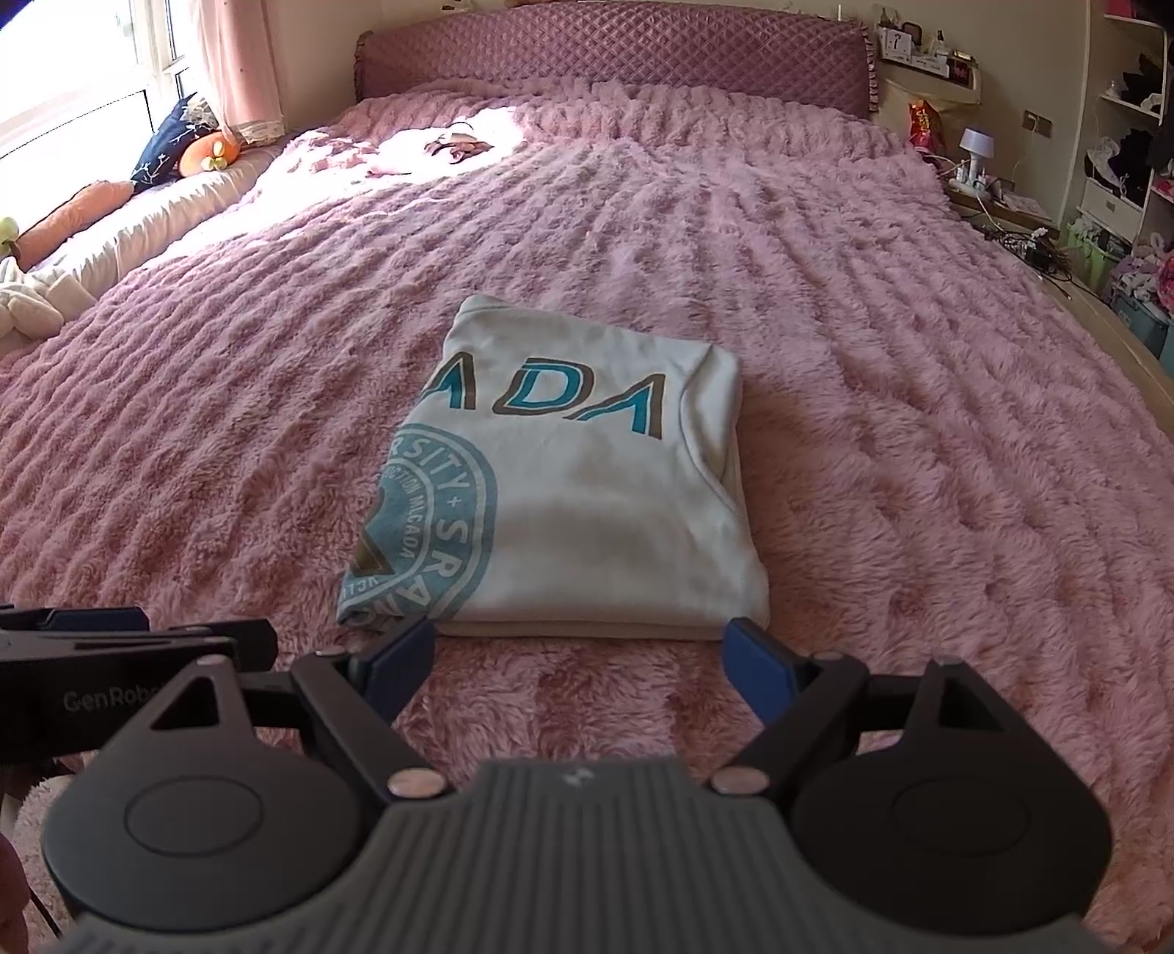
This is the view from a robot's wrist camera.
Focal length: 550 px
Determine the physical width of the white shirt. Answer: ~23.7 cm
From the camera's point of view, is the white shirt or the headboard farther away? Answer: the headboard
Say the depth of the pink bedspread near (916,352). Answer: ~48.3 cm
